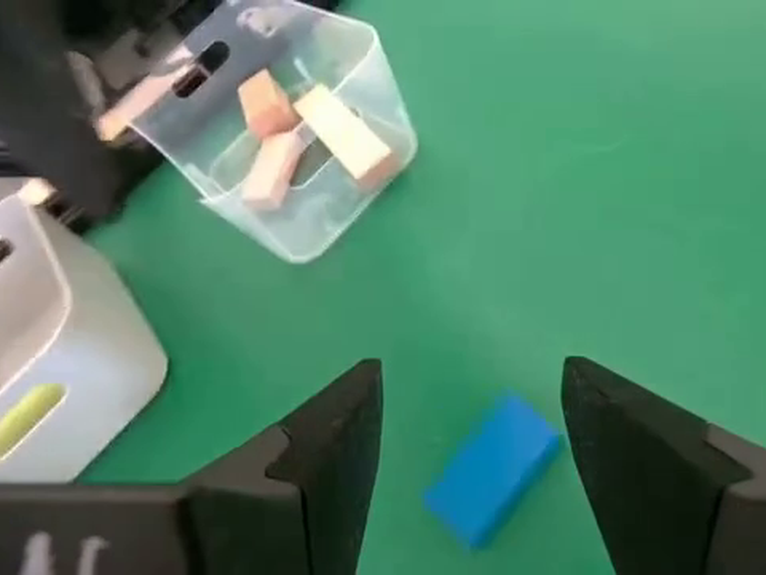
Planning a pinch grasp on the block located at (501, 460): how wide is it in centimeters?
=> 3.1 centimetres
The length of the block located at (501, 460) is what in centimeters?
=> 5.9 centimetres
